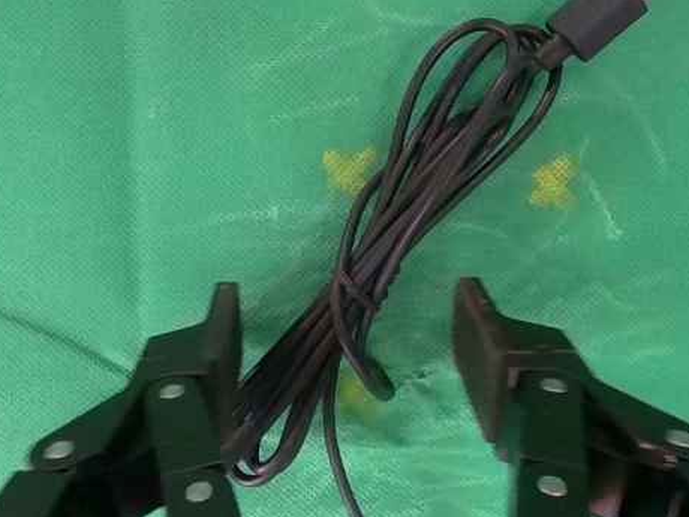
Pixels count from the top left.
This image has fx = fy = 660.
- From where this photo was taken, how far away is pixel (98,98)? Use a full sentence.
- Pixel (98,98) is at a depth of 6.6 in.
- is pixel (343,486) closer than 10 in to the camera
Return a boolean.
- True
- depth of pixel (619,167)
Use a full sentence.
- Looking through the camera, pixel (619,167) is about 7.3 in away.
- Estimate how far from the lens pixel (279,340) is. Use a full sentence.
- Relative to the camera, pixel (279,340) sits at a depth of 6.7 in.
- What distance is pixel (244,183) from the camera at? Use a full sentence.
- The distance between the camera and pixel (244,183) comes out to 6.8 in.
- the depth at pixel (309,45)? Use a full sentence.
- The depth of pixel (309,45) is 6.8 in.
